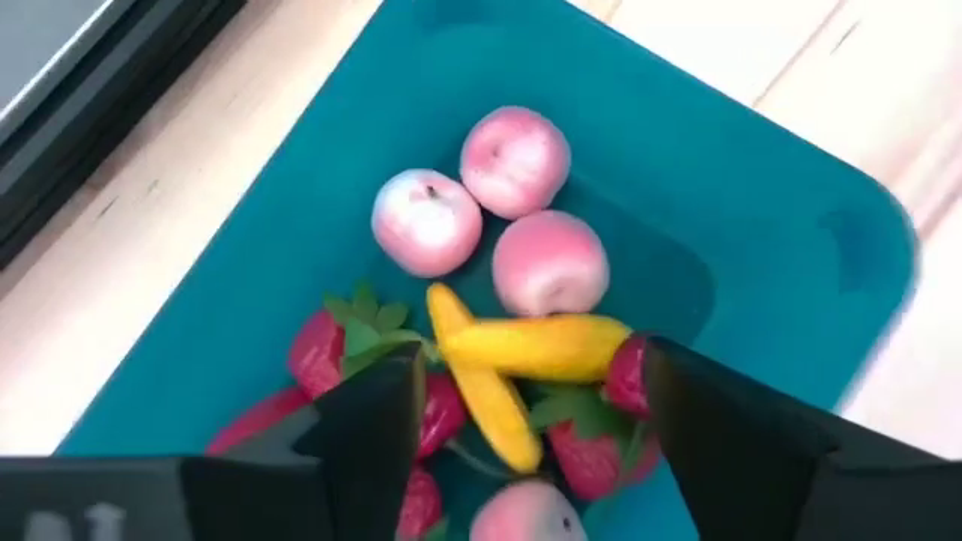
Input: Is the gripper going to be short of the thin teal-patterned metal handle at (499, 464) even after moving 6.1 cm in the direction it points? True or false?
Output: Not in view
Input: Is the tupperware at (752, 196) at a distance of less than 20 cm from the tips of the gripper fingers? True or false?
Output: True
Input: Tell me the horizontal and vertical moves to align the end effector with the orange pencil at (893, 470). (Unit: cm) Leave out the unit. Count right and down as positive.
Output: Not in frame
